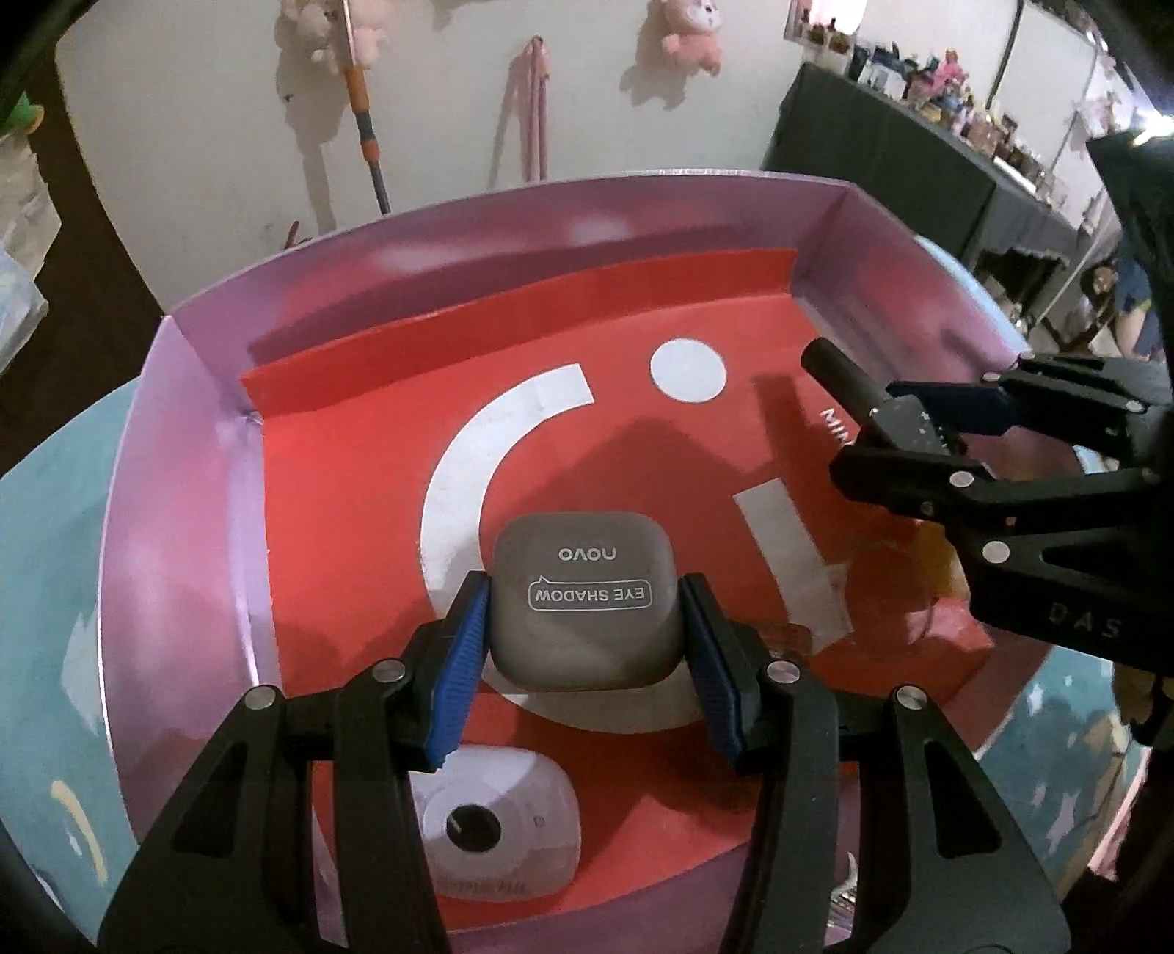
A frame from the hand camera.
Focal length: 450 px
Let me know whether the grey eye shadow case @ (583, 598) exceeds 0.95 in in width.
Yes
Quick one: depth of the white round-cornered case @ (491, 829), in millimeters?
80 mm
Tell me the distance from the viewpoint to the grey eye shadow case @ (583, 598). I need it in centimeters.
10.5 cm
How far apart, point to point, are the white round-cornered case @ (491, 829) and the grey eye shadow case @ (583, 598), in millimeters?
64 mm
